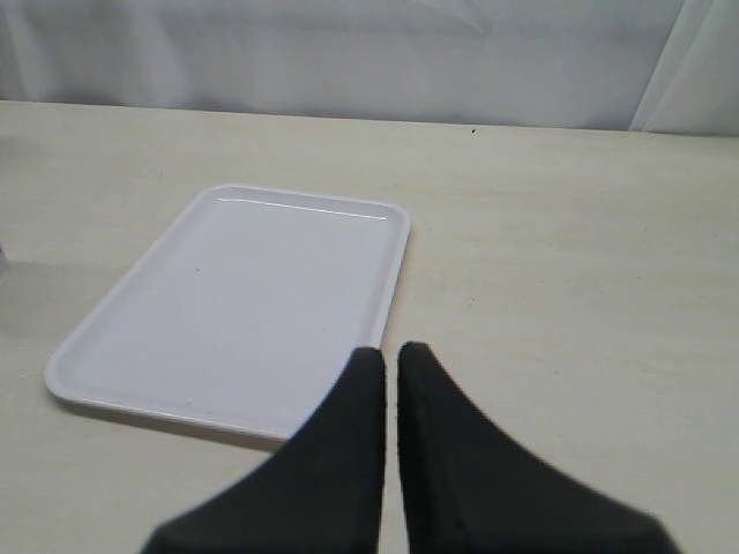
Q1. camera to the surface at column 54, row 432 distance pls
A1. Approximately 12.7 inches.

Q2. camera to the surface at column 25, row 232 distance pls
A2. Approximately 18.9 inches.

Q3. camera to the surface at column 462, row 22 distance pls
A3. Approximately 24.3 inches.

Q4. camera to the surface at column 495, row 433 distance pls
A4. Approximately 3.1 inches.

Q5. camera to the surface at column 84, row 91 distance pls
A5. Approximately 28.2 inches.

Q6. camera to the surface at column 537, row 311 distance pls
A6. Approximately 16.2 inches.

